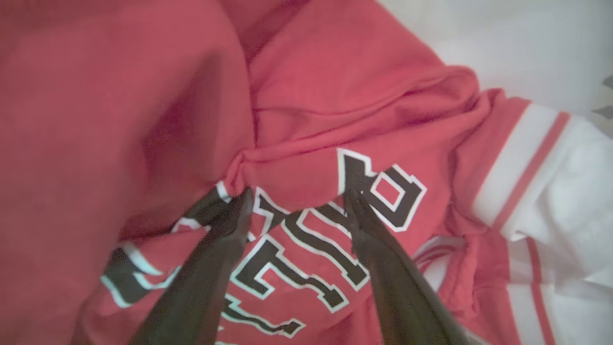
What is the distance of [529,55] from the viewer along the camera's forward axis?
16.5 cm

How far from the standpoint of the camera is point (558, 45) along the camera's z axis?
0.534ft

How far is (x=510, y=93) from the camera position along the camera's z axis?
0.580 ft

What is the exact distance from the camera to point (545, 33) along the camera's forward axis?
159mm

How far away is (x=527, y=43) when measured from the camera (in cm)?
16.2

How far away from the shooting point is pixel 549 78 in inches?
6.75

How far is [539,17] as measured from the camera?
0.512ft

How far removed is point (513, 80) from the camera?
0.174m
